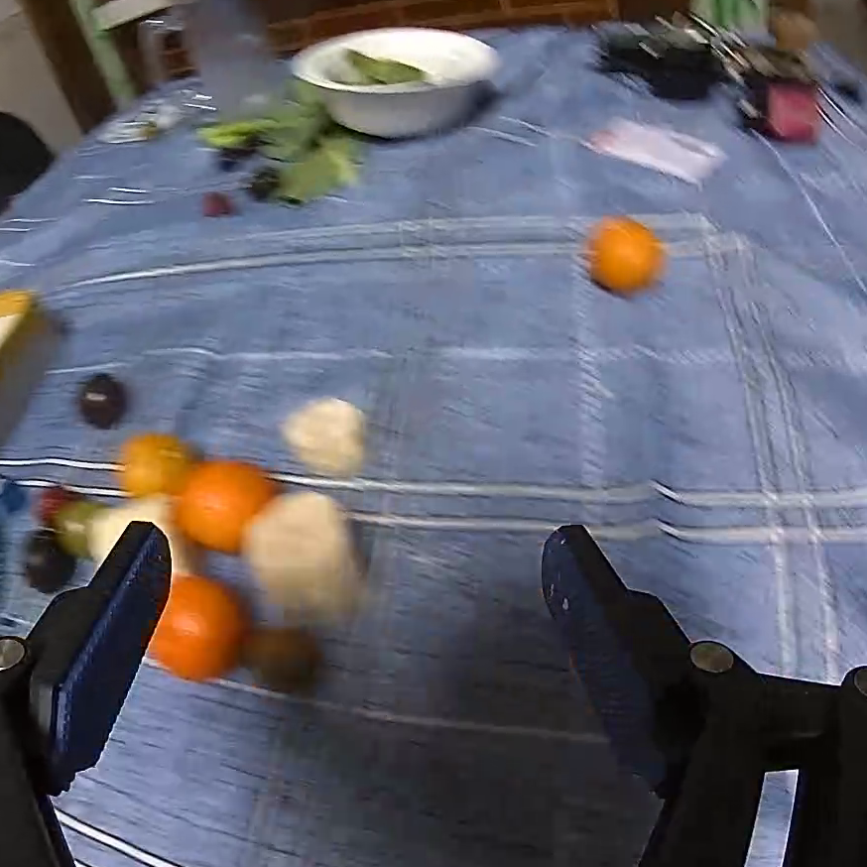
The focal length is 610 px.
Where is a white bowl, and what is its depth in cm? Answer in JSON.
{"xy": [459, 61], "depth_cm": 44.2}
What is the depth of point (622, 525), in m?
0.189
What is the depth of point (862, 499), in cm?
15.8
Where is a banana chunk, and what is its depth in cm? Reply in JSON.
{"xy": [321, 433], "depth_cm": 23.8}
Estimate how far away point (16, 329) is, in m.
0.318
